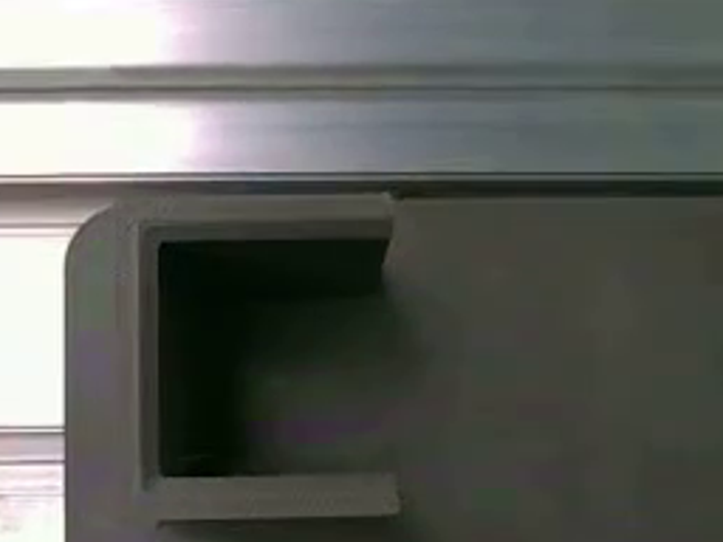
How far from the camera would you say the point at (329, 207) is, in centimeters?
14 cm

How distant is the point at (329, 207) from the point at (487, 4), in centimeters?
7 cm

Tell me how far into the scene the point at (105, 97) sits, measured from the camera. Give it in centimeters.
18 cm

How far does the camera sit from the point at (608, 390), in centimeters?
17 cm

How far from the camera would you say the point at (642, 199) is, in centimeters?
19 cm

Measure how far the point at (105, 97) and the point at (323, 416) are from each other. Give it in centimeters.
6 cm

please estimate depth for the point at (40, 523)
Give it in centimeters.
17 cm

